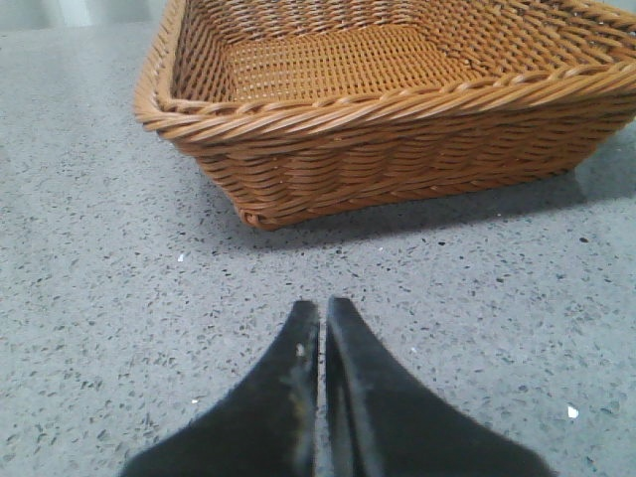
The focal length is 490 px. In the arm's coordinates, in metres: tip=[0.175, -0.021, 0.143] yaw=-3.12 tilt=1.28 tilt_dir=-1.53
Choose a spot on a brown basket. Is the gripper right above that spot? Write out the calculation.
Brown basket: pixel (397, 149)
Spot straight below the gripper: (317, 440)
Gap right in the image ≈ 0.031 m
Gap up in the image ≈ 0.094 m
Image right, in the arm's axes = (cos(yaw), sin(yaw)) = (cos(-3.12), sin(-3.12)) = (-1.000, -0.022)
Image up, in the arm's axes = (-sin(yaw), cos(yaw)) = (0.022, -1.000)
Move = gap right * image right + gap up * image up = 0.031 * (-1.000, -0.022) + 0.094 * (0.022, -1.000) = (-0.029, -0.095) m
New position = tip + move = (0.175, -0.021) + (-0.029, -0.095) = (0.146, -0.116) m
Distance to move = sqrt((-0.029)^2 + (-0.095)^2) = 0.099 m
Lined up (within 0.02 m)? 0.099 >= 0.02, so no
